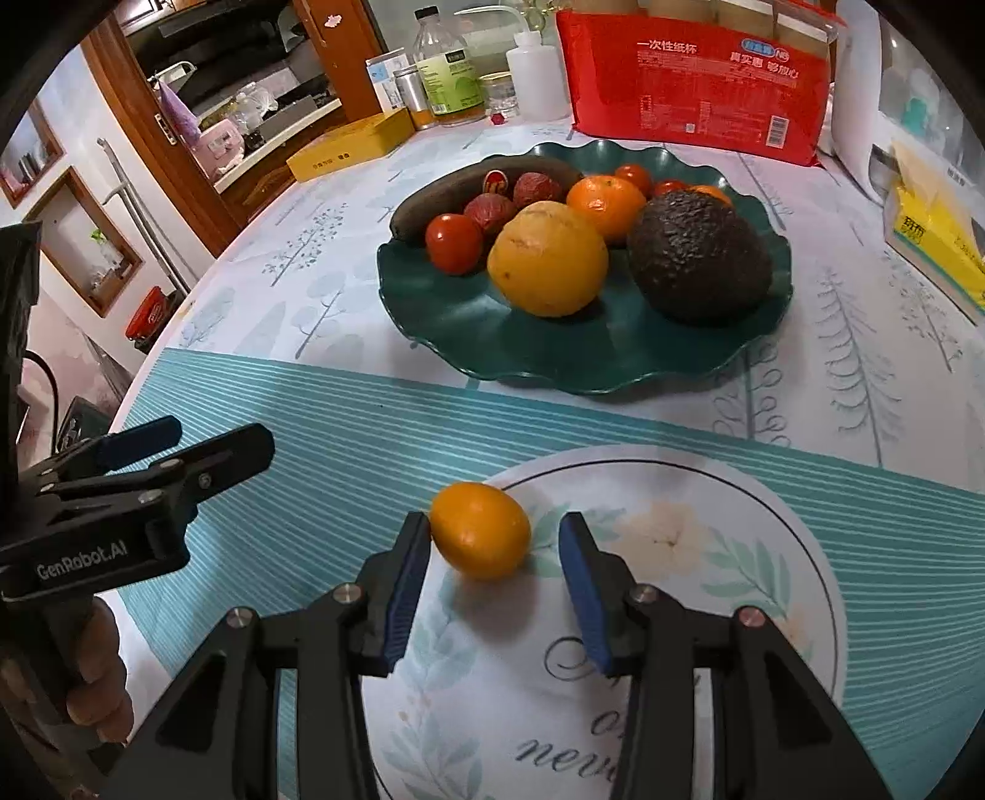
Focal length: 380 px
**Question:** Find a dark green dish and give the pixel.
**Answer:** <554, 357>

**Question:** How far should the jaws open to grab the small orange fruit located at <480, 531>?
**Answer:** ~0.037 metres

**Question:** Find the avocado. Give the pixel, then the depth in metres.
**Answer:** <699, 256>, 0.123 metres

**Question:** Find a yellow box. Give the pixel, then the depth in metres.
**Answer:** <351, 145>, 0.381 metres

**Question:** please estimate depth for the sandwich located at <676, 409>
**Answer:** not in frame

